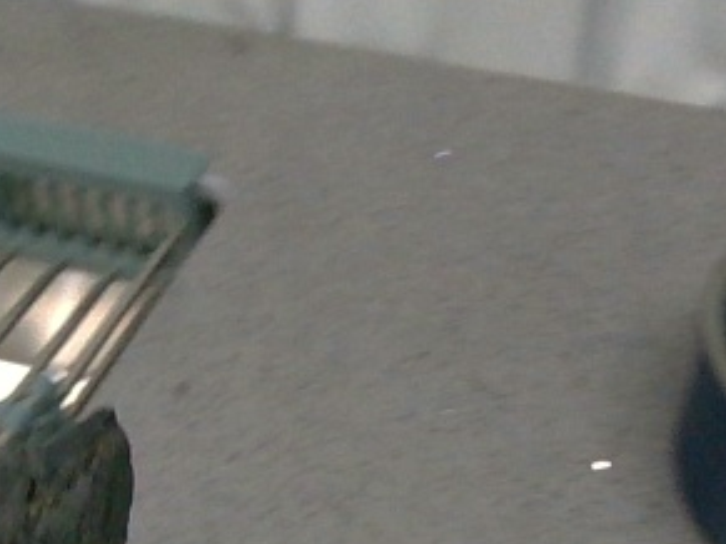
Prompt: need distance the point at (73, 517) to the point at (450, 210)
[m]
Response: Approx. 0.492 meters

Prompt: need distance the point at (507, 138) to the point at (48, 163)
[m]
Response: Approx. 0.279 meters

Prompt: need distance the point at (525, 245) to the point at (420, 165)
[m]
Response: Approx. 0.095 meters

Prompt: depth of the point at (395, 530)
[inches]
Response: Approx. 15.8 inches

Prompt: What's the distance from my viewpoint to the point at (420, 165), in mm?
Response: Approx. 605 millimeters

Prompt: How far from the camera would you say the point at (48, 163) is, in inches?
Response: Approx. 23.9 inches

